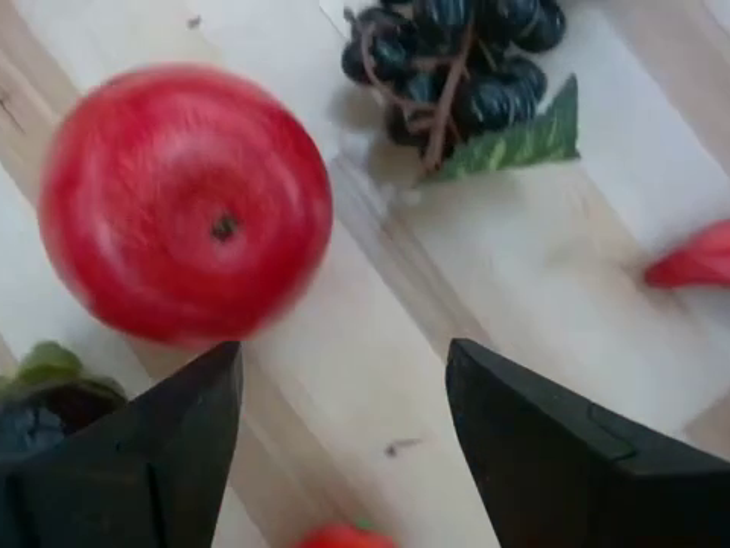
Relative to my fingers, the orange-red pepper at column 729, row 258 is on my right.
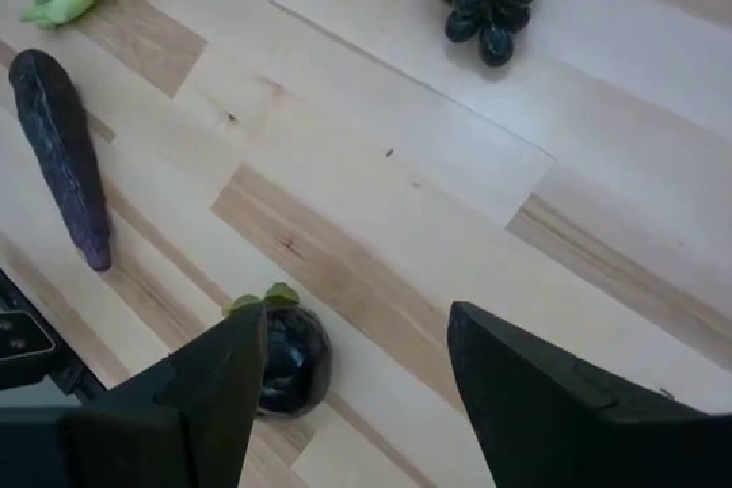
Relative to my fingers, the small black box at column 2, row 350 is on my left.
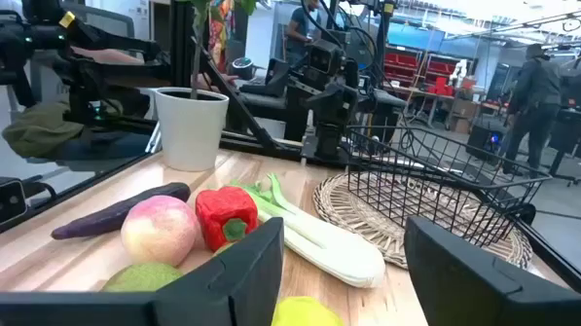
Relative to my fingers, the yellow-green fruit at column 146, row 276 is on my left.
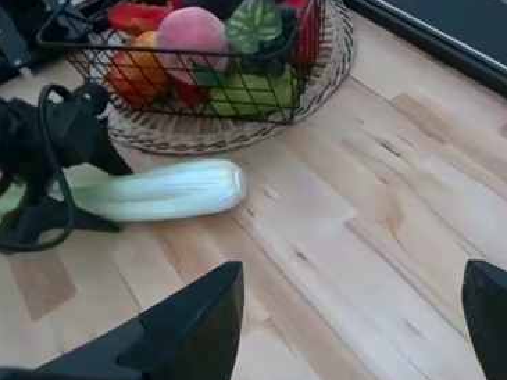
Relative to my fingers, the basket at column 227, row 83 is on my left.
